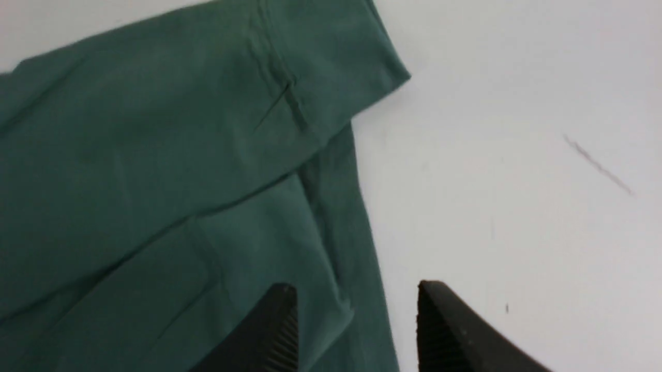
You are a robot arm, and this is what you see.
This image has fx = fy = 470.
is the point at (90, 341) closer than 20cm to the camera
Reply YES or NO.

NO

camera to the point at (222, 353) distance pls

About 8.3cm

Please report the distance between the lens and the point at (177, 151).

About 27.3cm

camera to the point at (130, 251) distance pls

About 26.5cm

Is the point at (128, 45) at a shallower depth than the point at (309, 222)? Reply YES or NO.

NO

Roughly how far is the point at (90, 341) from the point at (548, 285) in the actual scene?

About 23.9cm

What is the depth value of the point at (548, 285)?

About 22.1cm

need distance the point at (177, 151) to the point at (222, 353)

About 21.1cm

